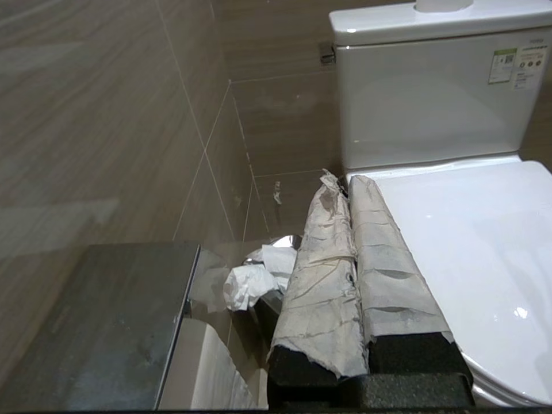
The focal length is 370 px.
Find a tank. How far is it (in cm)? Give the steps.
Position in the image: (441, 71)
Opposite edges: (339, 90), (544, 71)
Size in pixels = √((544 - 339)² + (90 - 71)²) = 206 px
Real size ≈ 41.1 cm
Distance = focal length · real size / size in pixels = 370 · 41.1 / 206 = 73.8 cm
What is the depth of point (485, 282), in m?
0.570
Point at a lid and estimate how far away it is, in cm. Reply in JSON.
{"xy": [525, 275], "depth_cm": 57.1}
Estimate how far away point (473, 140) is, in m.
0.830
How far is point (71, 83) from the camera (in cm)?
33.8
